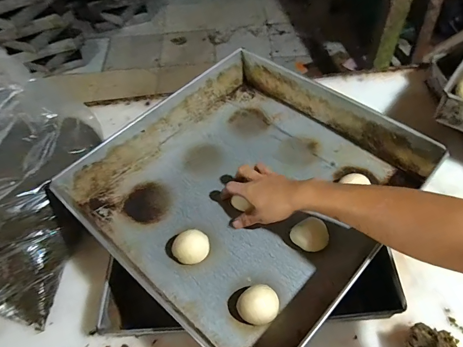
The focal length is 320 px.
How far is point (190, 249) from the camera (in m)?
0.450
